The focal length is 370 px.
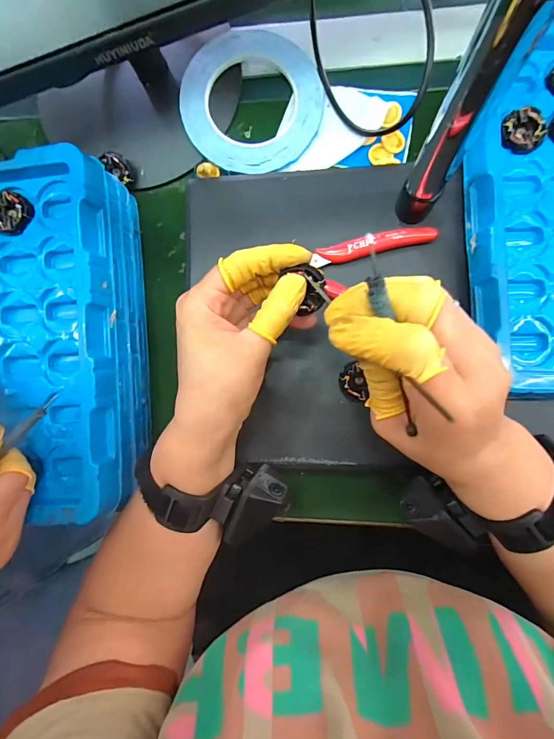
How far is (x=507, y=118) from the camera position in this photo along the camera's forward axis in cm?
27.6

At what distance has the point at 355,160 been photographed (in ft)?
1.050

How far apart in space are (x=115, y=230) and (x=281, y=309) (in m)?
0.173

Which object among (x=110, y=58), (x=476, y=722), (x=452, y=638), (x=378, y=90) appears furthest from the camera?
(x=378, y=90)

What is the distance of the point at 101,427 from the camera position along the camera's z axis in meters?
0.268

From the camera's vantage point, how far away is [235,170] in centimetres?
32.7

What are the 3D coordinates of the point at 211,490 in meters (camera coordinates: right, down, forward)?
(-0.046, 0.085, 0.259)

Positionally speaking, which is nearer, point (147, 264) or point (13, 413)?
point (13, 413)

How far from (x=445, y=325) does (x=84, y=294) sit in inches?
9.19

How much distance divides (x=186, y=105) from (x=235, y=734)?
45.3 cm

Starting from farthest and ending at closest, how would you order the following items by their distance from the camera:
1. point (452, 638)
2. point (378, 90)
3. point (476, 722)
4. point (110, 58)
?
1. point (378, 90)
2. point (110, 58)
3. point (452, 638)
4. point (476, 722)

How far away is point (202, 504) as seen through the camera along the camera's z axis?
25.3 cm

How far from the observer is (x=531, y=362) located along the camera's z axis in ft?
0.870

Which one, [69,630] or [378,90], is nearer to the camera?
[69,630]

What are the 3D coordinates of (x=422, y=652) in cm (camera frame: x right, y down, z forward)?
(9.0, 17.5, 22.9)

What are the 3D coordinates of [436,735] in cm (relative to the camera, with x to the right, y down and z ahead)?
(8.2, 18.8, 19.0)

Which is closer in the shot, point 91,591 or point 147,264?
point 91,591

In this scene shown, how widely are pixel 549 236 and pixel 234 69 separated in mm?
303

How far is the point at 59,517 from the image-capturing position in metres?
0.259

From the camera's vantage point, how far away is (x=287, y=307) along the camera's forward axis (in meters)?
0.214

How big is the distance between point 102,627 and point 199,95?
1.474 feet

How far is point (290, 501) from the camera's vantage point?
320mm

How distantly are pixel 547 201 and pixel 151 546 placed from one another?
387mm
